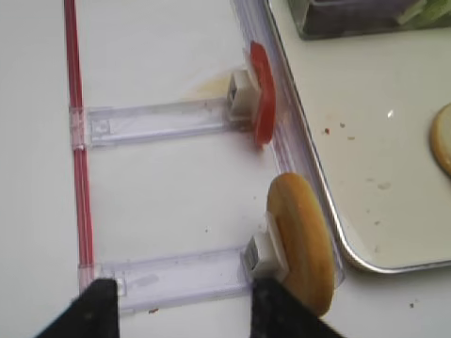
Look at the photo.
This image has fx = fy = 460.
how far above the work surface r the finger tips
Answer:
207 millimeters
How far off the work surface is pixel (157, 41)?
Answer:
0 millimeters
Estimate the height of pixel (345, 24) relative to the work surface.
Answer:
16 millimeters
